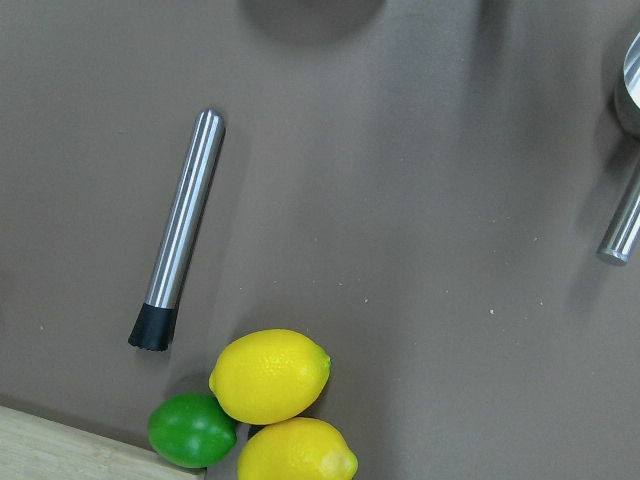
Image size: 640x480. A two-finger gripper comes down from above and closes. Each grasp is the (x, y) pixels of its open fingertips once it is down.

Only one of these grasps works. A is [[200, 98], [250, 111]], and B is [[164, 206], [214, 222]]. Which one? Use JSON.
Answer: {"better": "B", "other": "misses"}

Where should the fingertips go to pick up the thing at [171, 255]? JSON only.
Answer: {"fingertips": [[162, 223], [209, 234]]}

